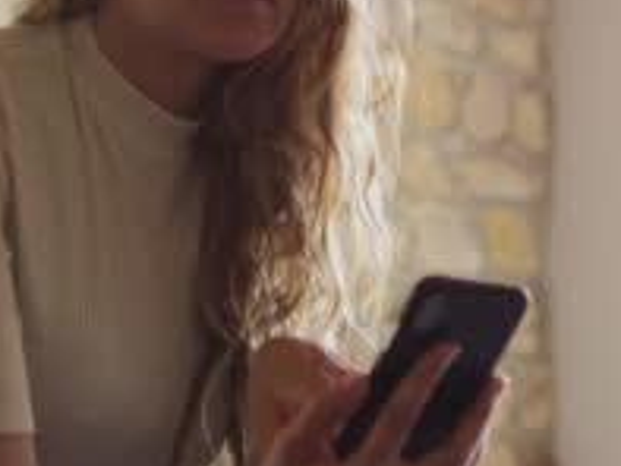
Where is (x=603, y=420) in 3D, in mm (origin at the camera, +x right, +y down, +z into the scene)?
(574, 367, 3915)

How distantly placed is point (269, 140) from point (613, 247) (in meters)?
2.33

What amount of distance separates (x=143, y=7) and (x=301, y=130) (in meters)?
0.18

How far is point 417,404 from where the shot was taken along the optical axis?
1.17 metres

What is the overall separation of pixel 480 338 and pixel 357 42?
71cm

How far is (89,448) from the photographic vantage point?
1.59 m

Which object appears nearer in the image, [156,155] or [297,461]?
[297,461]

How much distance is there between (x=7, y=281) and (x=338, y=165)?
46 cm

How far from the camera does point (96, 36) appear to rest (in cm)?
170

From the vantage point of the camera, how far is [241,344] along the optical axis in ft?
5.34

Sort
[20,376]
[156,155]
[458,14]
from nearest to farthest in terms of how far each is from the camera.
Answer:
[20,376], [156,155], [458,14]

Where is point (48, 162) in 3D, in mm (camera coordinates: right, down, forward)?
(-203, -55, 1571)

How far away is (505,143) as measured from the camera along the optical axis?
3.92 metres

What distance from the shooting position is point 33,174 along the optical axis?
1.54m

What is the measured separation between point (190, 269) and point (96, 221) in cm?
10

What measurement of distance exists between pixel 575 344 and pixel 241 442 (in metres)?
2.38

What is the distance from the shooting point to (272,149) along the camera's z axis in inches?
67.6

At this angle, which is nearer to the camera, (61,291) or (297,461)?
(297,461)

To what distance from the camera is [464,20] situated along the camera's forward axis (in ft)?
12.6

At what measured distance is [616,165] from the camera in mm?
3973

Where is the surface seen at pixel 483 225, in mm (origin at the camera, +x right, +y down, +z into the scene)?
(332, -15, 3834)

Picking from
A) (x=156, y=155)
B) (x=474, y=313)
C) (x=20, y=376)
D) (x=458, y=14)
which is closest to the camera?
(x=474, y=313)

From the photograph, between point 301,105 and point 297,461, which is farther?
point 301,105
